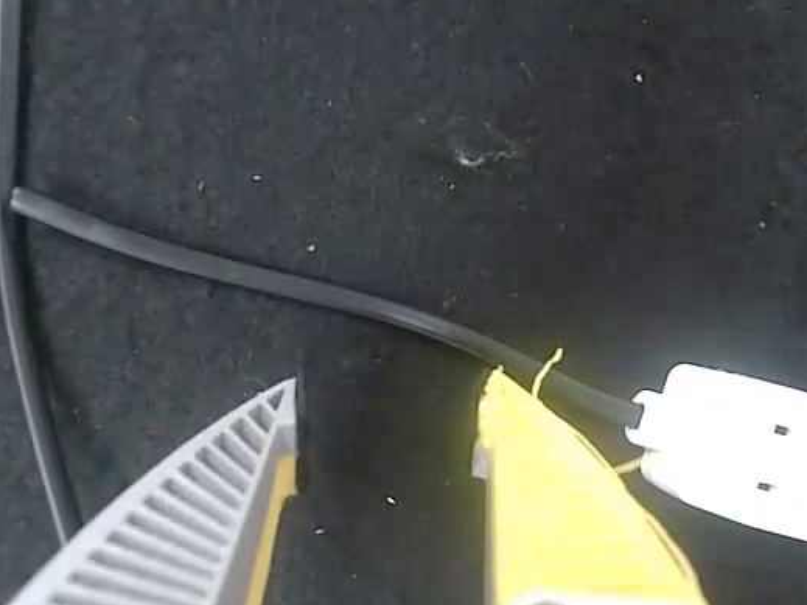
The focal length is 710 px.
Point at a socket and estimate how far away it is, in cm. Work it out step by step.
Pixel: (765, 459)
Edge pixels: (745, 524), (781, 386)
Apparent size = √((781 − 745)² + (524 − 386)²) = 143 px
Real size ≈ 2.9 cm
Depth = focal length × real size / apparent size = 710 × 2.9 / 143 = 14.4 cm
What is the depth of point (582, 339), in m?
0.15
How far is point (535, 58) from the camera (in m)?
0.15
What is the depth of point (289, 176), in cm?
14.6
